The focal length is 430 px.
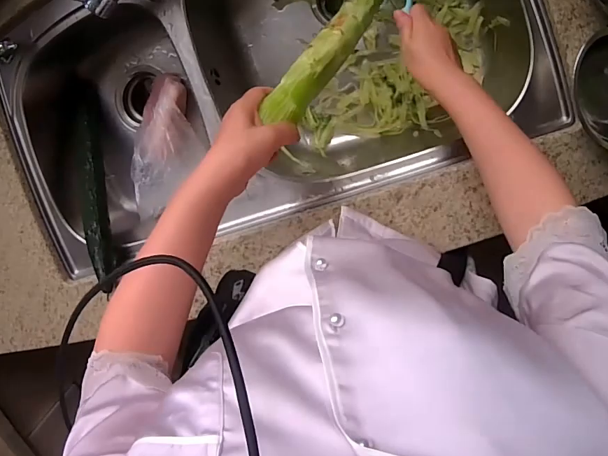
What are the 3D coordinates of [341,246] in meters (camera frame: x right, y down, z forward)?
(0.033, 0.016, 0.373)

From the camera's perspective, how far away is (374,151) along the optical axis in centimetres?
69.1

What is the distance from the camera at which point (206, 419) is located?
0.738 ft

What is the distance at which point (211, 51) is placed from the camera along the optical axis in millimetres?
639

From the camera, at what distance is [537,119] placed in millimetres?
538

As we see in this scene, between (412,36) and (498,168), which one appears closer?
(498,168)

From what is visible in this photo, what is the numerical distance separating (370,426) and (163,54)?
2.155 feet

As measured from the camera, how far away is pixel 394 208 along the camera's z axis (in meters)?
0.517

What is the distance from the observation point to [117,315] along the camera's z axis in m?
0.361

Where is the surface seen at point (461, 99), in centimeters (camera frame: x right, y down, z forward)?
(16.5, -13.3, 41.7)

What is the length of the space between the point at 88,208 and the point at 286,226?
315 millimetres

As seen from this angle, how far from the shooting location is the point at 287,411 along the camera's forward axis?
219 mm

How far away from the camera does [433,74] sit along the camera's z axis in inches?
17.08

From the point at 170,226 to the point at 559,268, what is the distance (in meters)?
0.325

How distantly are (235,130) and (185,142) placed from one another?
27.7 centimetres

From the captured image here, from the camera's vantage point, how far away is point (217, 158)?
1.247 feet

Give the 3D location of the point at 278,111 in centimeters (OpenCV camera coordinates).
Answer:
(-2.6, -11.7, 42.7)

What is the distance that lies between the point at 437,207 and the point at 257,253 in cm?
23.6

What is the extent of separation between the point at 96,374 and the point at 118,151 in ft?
1.627
